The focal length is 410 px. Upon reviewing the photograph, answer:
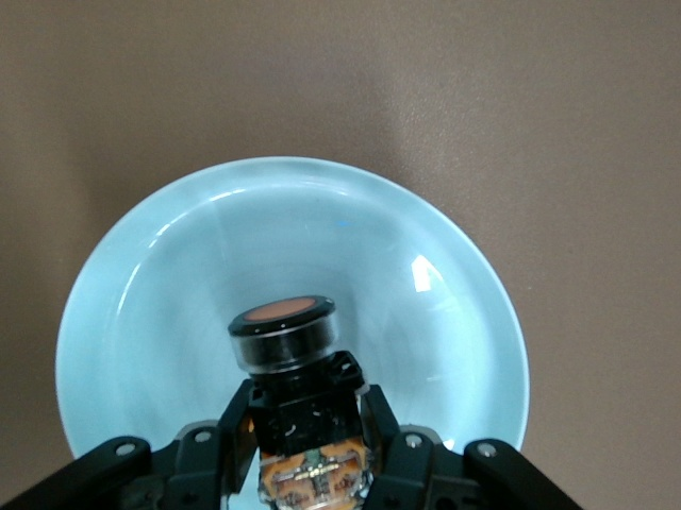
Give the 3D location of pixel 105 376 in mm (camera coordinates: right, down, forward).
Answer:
(-99, 50, 170)

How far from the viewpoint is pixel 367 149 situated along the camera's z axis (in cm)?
16.1

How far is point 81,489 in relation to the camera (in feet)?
0.312

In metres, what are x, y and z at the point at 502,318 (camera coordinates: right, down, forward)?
(0.060, 0.023, 0.155)

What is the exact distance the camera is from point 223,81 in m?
0.159

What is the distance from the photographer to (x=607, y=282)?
0.166m

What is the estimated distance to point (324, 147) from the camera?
0.530 ft

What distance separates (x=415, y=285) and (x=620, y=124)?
99 mm

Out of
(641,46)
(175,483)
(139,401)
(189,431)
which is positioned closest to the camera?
(175,483)

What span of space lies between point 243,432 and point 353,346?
5.7 centimetres

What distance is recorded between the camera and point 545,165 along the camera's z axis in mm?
159

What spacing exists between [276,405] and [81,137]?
13.2 centimetres

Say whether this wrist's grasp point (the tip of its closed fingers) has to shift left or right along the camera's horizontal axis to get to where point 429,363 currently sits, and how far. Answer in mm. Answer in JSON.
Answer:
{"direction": "right", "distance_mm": 46}

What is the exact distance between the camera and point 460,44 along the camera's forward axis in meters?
0.153

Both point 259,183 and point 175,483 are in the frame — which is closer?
point 175,483

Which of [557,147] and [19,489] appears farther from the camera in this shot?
[19,489]

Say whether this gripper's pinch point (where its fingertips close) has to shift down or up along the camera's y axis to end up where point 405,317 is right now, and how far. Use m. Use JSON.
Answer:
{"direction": "up", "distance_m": 0.036}

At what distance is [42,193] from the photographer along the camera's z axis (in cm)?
16.9

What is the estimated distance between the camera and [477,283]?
154 mm

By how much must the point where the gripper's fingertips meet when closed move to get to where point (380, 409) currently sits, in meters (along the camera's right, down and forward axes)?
(0.023, -0.010, -0.030)

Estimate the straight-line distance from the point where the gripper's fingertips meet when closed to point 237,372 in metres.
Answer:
0.036

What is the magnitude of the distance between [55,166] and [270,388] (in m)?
0.129

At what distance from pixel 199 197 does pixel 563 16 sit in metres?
0.150

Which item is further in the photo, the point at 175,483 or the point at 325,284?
the point at 325,284

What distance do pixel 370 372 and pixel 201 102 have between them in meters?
0.128

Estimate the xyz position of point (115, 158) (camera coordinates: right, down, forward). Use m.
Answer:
(-0.092, -0.040, 0.166)

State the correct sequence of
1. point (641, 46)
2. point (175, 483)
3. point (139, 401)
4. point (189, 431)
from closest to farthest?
point (175, 483) < point (189, 431) < point (641, 46) < point (139, 401)
